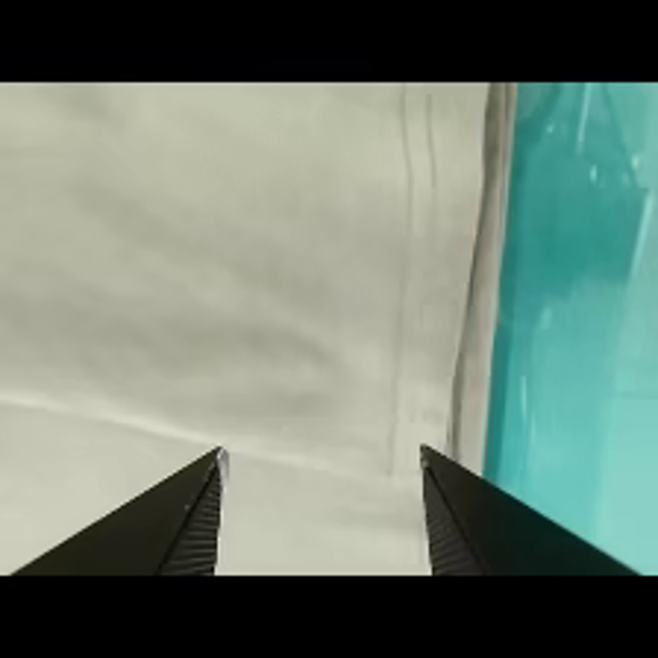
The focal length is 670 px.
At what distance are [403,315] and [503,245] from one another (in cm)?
4.1

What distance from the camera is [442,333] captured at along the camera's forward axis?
0.779ft

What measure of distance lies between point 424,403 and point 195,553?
134 mm

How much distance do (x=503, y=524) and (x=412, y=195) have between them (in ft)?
0.415

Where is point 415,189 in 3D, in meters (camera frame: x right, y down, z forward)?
(0.042, -0.057, 0.218)

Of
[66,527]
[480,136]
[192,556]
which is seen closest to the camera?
[192,556]

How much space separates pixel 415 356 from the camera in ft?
0.800

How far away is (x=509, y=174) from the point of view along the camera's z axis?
0.695 ft

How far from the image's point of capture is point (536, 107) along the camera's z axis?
0.202 meters

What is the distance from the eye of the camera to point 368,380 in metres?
0.253

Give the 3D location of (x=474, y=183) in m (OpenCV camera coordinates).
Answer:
(0.060, -0.058, 0.214)

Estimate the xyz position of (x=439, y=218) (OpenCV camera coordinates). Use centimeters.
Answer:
(5.0, -4.8, 22.0)

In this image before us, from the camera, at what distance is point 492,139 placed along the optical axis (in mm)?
208

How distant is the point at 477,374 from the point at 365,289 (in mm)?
51

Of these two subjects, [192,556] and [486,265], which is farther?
[486,265]

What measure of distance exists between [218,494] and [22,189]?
0.503 feet

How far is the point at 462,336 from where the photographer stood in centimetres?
23.6

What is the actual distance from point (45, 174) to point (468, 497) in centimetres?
18.8

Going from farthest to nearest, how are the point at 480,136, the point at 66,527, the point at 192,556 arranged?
the point at 66,527 > the point at 480,136 > the point at 192,556

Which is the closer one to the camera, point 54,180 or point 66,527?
point 54,180

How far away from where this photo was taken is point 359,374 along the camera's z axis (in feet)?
0.828

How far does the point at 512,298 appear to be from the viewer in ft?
0.748

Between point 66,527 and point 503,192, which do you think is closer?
point 503,192
